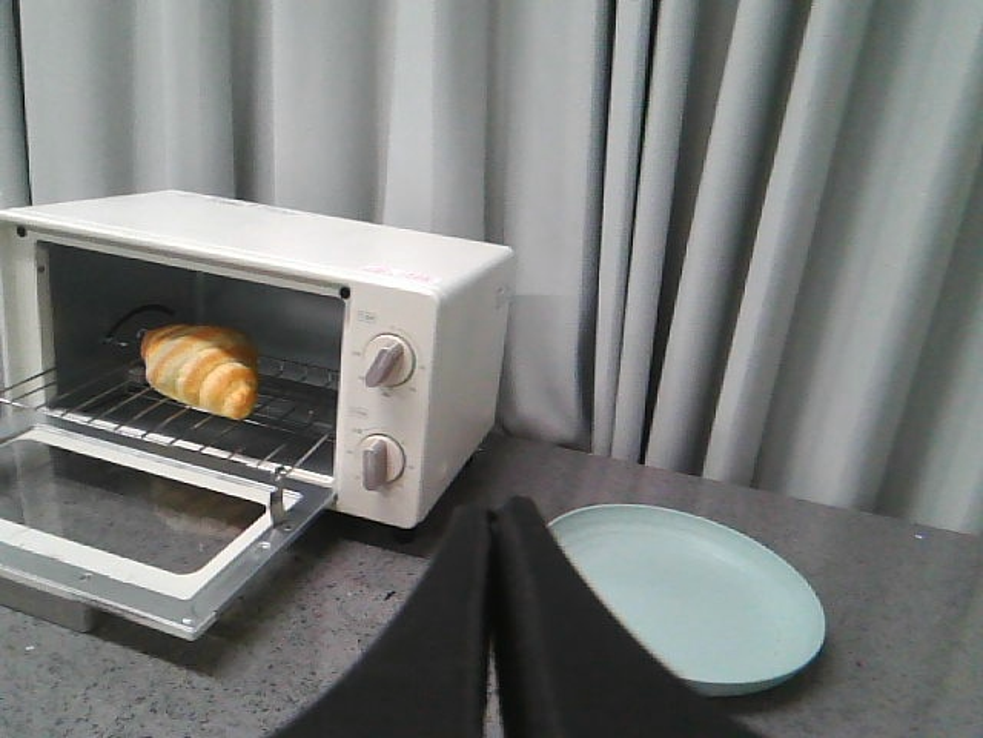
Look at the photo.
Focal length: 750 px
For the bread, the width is 3.3 inches.
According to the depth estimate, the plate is 21.6 inches from the camera.
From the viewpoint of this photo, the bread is 22.8 inches away.
